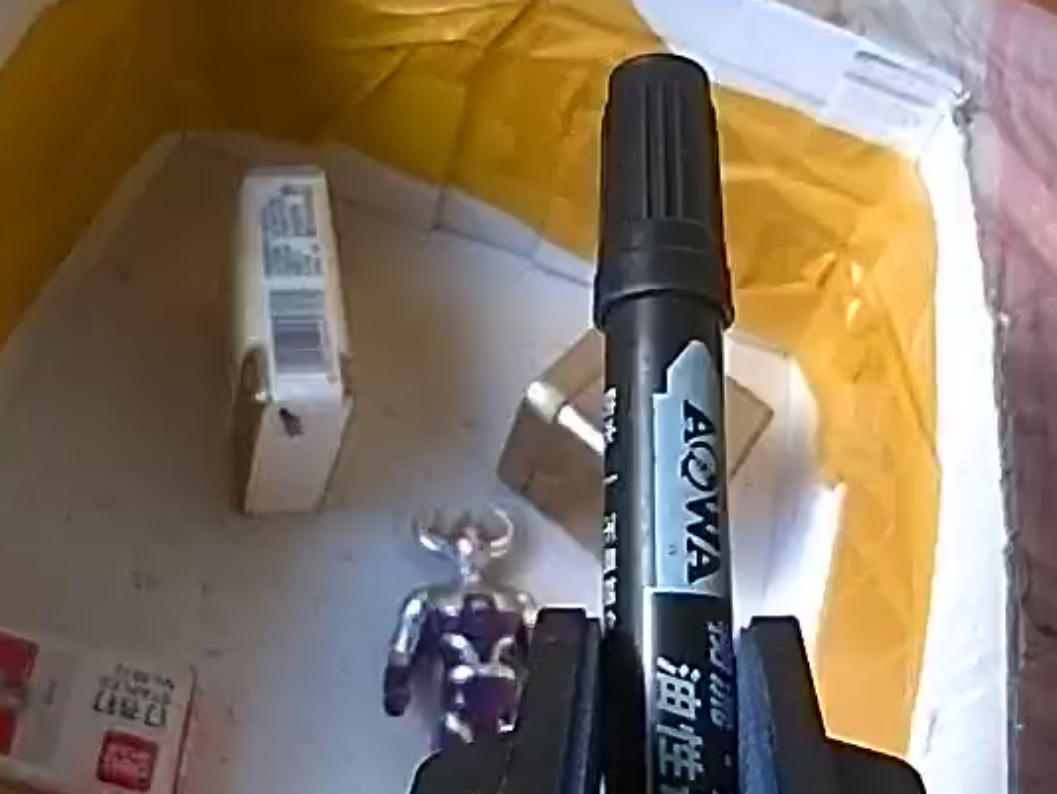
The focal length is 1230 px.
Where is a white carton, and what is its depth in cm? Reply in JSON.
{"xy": [289, 311], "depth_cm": 28.2}
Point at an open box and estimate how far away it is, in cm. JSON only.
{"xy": [972, 410], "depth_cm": 24.6}
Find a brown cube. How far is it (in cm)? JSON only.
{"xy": [567, 420], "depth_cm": 30.1}
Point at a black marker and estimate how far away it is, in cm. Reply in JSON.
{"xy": [666, 450], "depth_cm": 12.6}
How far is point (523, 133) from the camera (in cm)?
35.3
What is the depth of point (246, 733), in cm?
26.6
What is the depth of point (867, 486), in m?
0.297
